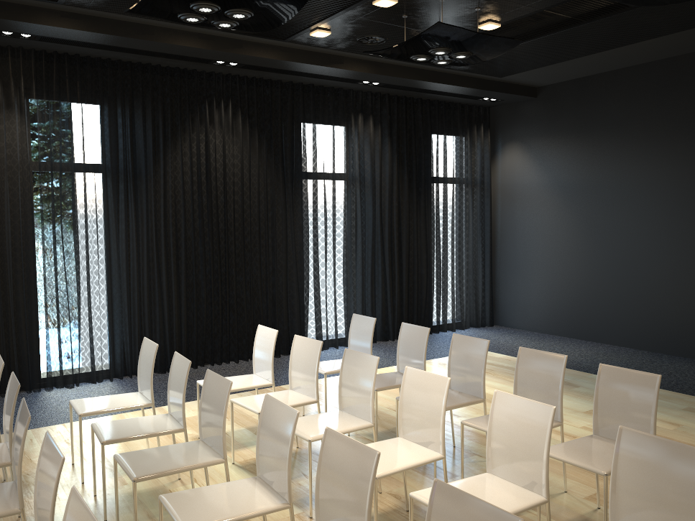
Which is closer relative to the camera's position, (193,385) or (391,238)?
(193,385)

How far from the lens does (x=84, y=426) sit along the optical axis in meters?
5.46

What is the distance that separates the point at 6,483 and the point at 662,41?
738 cm

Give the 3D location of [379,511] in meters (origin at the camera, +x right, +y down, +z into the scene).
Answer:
(0.19, 1.49, 3.78)

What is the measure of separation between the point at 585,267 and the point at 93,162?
6.48m

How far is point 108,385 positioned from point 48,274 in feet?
4.35

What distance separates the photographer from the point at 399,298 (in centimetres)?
903

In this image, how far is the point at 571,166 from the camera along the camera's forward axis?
9004 millimetres

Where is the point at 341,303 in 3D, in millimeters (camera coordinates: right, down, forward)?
(-87, 583, 8613)

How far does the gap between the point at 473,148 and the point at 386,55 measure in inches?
158

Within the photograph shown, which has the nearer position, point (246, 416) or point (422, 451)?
point (422, 451)

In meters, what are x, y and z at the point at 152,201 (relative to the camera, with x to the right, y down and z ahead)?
(-2.17, -0.65, 7.10)

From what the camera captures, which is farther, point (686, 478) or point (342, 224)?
point (342, 224)

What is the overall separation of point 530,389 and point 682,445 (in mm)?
1747

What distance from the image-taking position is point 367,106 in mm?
8677

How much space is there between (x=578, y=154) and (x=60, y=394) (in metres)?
7.19

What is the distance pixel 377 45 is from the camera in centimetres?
711

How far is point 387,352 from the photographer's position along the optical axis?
834cm

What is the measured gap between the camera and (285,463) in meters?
2.88

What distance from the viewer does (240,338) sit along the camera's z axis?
783cm

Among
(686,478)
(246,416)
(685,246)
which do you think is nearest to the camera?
(686,478)

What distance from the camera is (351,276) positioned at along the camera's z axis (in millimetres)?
8606

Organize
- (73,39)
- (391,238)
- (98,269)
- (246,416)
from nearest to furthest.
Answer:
(246,416) < (73,39) < (98,269) < (391,238)
